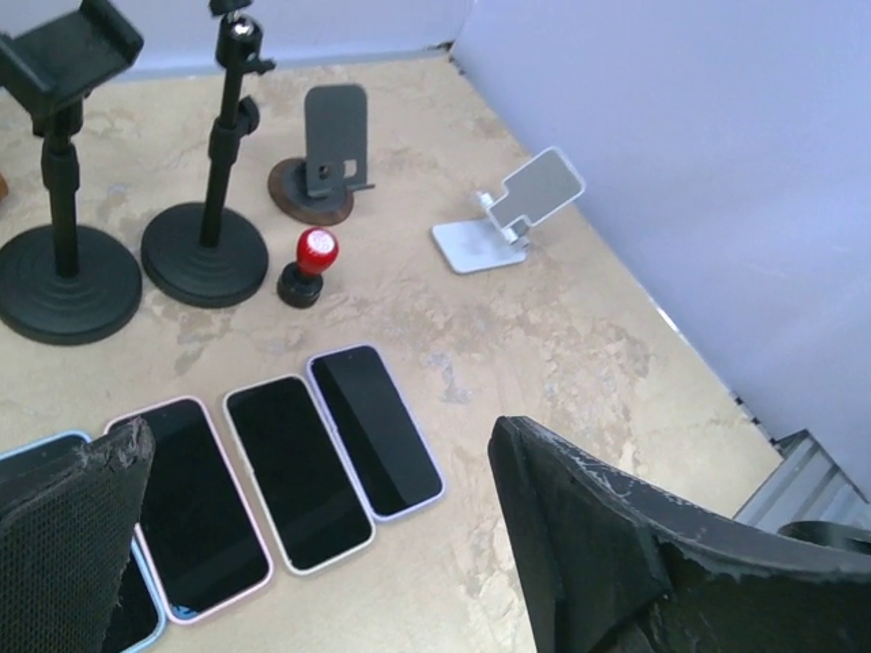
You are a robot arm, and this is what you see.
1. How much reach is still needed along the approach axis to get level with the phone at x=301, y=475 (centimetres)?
13.9 centimetres
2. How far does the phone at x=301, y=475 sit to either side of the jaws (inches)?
Left by 1.6 inches
